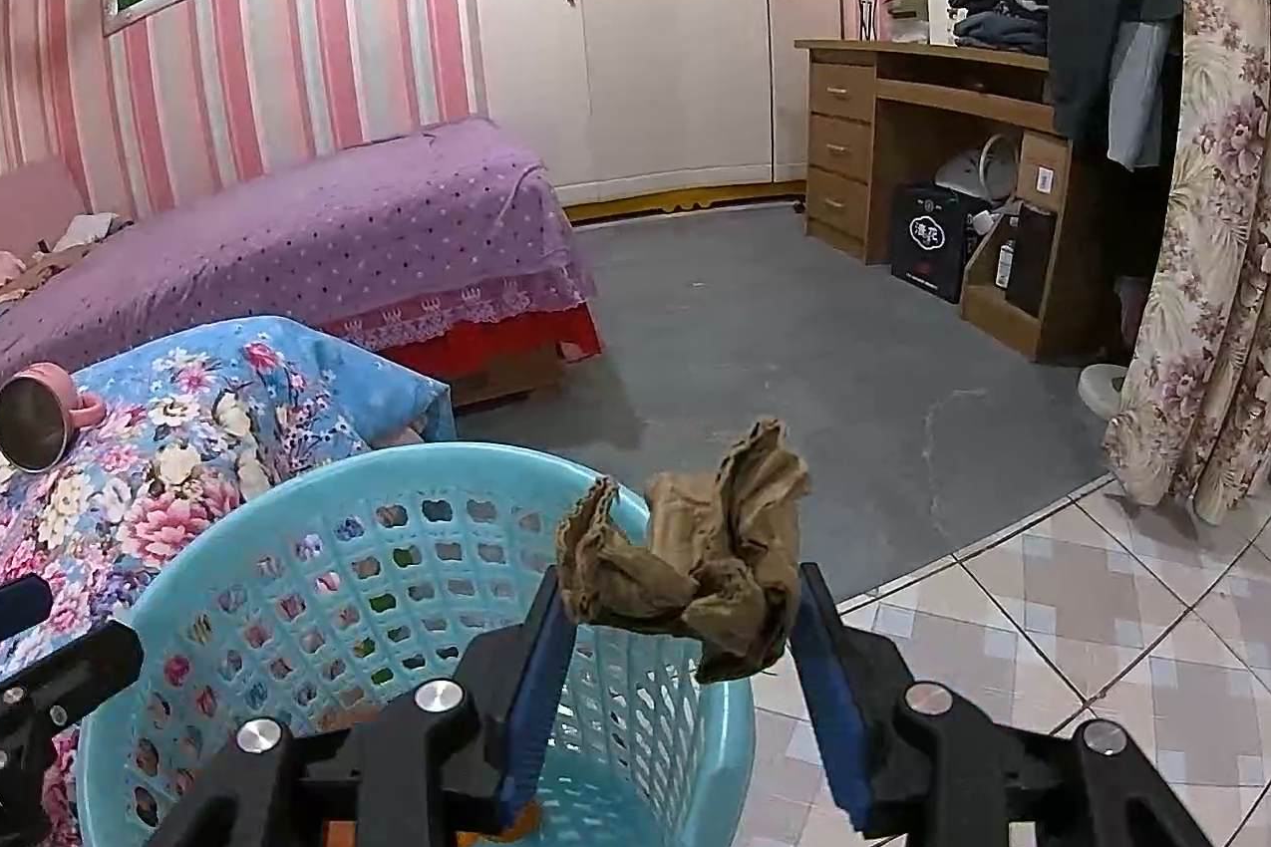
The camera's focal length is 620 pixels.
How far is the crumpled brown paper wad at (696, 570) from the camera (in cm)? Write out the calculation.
Physical size ≈ 4.3 cm
Edge pixels: (573, 619), (799, 530)
Apparent size = √((799 − 573)² + (619 − 530)²) = 243 px
Distance = focal length × physical size / apparent size = 620 × 4.3 / 243 = 11.0 cm
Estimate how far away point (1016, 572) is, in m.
0.81
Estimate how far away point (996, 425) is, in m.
1.12
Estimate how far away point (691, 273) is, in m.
1.89
